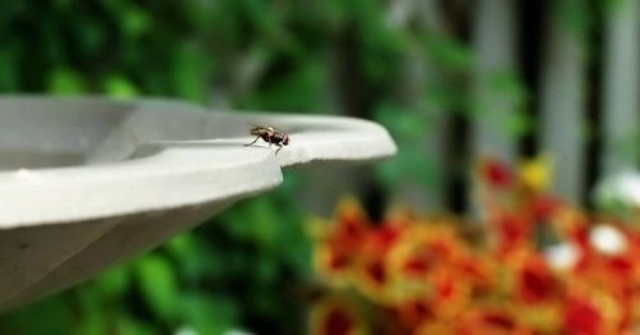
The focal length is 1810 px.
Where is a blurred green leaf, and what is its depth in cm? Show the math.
Pixel: (158, 285)
Edge pixels: (147, 255), (169, 321)
Size in pixels = sqrt((169 - 147)^2 + (321 - 255)^2) = 70 px
Physical size ≈ 4.5 cm
Distance from the camera = focal length * physical size / size in pixels = 1810 * 4.5 / 70 = 116.4 cm
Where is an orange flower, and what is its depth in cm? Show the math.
Pixel: (341, 242)
Edge pixels: (328, 279), (355, 200)
Size in pixels = sqrt((355 - 328)^2 + (279 - 200)^2) = 83 px
Physical size ≈ 6.1 cm
Distance from the camera = focal length * physical size / size in pixels = 1810 * 6.1 / 83 = 133.0 cm
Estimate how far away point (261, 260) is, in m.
1.28
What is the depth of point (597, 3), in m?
1.60
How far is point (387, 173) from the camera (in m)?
1.46
